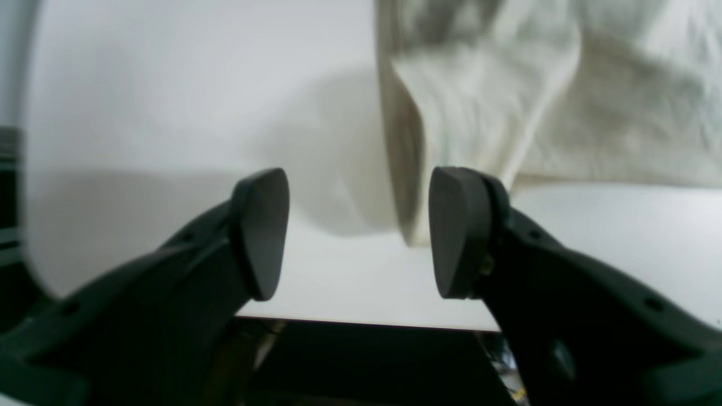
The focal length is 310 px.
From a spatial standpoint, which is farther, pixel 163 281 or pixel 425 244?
pixel 425 244

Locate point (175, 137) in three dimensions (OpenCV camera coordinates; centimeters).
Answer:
(-13.1, -4.7, 20.7)

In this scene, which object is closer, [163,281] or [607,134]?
[163,281]

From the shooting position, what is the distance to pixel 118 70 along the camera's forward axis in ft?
0.678

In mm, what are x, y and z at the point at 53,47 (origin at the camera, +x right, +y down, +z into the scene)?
(-219, -112, 209)

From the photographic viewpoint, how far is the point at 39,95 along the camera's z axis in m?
0.211

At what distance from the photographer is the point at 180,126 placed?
0.678ft

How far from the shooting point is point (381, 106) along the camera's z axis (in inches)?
7.74

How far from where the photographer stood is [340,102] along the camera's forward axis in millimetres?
198

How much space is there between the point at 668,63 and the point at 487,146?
0.359 ft

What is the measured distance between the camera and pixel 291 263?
20.8 cm

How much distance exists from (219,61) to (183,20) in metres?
0.037

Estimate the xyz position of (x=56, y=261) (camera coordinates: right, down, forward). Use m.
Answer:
(-0.222, 0.039, 0.215)

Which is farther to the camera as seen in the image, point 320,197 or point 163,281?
point 320,197

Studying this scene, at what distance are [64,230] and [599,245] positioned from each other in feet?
1.190

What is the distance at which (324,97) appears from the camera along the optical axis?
0.198 meters

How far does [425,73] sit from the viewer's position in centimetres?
17.8

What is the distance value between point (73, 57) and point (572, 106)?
330 mm

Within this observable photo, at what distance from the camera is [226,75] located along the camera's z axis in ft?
0.662

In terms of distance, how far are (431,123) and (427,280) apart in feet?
0.327

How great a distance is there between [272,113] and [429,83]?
4.00 inches
